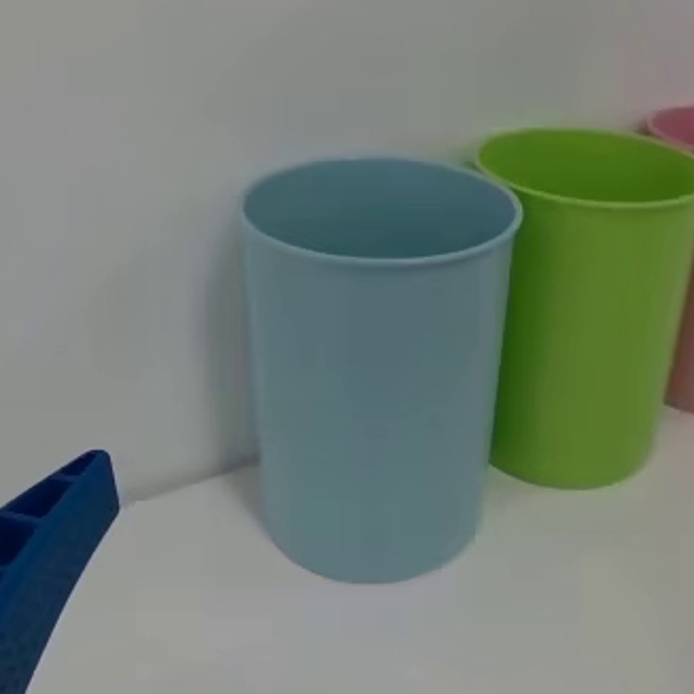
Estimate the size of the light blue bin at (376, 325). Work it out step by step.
Physical size ~ 26.6 cm
Edges: (382, 158), (382, 580)
Apparent size = 580 - 158 = 422 px
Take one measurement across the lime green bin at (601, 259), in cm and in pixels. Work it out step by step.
Physical size ~ 26.4 cm
Edges: (595, 130), (595, 484)
Apparent size = 484 - 130 = 354 px
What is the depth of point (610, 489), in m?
0.601
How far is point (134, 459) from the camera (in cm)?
55.9
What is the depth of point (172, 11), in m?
0.473
